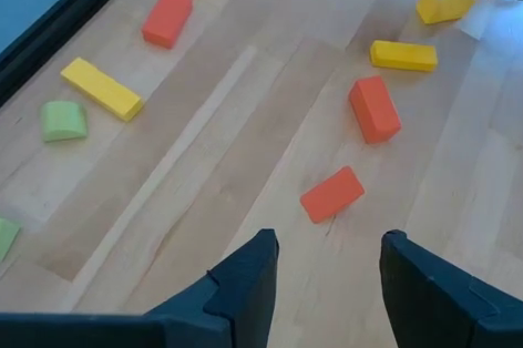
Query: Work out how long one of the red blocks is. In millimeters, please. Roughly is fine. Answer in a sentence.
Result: The estimate for the length of one of the red blocks is 58 mm.
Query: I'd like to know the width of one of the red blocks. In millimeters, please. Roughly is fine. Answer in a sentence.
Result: The real width of one of the red blocks is roughly 31 mm.
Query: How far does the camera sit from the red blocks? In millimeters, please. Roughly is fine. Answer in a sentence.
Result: The red blocks lie at roughly 332 mm from the camera.
